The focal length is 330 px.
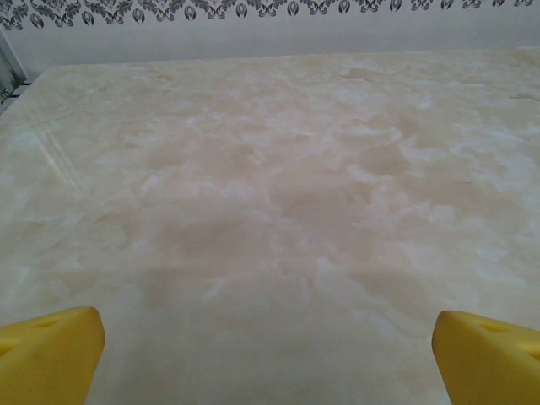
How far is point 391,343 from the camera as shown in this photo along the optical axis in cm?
16.1

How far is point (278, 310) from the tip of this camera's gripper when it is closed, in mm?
85

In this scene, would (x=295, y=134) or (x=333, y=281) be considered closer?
(x=333, y=281)

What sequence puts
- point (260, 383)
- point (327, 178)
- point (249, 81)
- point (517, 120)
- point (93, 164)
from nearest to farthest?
1. point (260, 383)
2. point (327, 178)
3. point (93, 164)
4. point (517, 120)
5. point (249, 81)

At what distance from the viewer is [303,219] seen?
218mm

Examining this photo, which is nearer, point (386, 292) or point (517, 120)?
point (386, 292)

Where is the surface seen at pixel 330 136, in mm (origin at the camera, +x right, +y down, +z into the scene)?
(56, -58, 280)

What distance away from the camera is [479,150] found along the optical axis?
0.260 metres

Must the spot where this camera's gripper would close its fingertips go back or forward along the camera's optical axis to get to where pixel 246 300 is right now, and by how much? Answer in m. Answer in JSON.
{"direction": "forward", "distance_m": 0.087}

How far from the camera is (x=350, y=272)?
0.189 m

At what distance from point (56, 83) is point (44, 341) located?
15.33 inches

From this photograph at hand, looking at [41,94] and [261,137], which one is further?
[41,94]

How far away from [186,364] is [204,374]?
0.033 ft

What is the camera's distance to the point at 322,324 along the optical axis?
0.556 ft

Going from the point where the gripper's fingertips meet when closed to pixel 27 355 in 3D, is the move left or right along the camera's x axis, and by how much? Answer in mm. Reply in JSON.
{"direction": "left", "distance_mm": 49}

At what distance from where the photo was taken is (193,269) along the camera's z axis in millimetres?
195

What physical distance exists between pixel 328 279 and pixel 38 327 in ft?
0.465

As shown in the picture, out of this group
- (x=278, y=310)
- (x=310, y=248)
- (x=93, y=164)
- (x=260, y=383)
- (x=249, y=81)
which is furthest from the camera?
(x=249, y=81)

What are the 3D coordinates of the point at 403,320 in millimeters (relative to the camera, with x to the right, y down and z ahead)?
(71, 59, 169)

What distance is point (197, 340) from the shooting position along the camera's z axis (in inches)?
6.54

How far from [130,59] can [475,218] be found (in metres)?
0.414

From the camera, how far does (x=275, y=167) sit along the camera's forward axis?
0.255 m

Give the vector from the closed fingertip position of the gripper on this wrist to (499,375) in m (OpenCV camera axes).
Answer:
(0.049, 0.002, -0.024)

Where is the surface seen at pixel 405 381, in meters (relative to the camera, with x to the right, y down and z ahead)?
(0.064, 0.080, 0.149)

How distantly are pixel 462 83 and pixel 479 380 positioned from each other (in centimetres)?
34.4

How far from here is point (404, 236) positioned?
0.674 ft

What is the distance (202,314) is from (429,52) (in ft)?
1.285
